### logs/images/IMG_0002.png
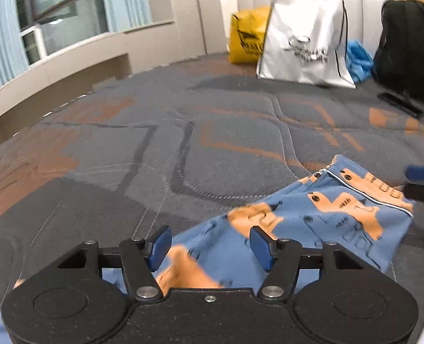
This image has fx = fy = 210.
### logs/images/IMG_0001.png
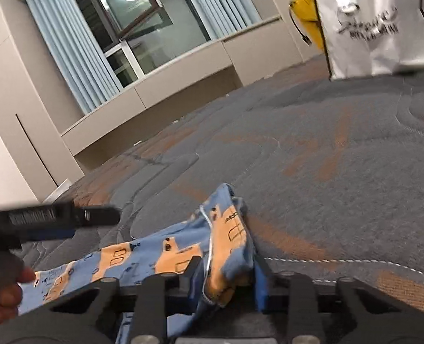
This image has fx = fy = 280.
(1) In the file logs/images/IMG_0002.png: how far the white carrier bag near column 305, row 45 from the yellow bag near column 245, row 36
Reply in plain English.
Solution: Estimated: 299 mm.
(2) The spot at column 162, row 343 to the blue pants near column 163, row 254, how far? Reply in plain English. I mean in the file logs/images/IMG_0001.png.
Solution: About 168 mm apart.
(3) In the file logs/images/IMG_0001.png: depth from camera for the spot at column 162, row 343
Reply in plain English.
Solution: Approximately 55 mm.
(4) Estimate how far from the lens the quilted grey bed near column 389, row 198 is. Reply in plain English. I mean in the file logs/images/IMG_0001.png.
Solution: Depth: 164 mm.
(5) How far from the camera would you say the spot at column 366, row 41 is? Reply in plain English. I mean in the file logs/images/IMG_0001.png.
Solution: It's 433 mm away.
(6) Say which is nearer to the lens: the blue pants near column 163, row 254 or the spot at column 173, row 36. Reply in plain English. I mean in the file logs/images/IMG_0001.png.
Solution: The nearer one is the blue pants near column 163, row 254.
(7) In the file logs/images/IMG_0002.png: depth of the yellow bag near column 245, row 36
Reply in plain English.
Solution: It's 707 mm away.
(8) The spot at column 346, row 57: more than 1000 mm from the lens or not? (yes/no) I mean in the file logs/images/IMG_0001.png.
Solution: No
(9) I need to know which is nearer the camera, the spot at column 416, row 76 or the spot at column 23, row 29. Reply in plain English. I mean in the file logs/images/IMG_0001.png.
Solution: The spot at column 416, row 76 is closer to the camera.
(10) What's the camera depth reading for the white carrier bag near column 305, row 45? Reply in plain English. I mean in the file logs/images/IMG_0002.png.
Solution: The depth is 497 mm.
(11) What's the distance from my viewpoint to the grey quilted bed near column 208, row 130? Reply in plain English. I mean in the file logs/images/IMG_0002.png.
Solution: The grey quilted bed near column 208, row 130 sits about 392 mm away.
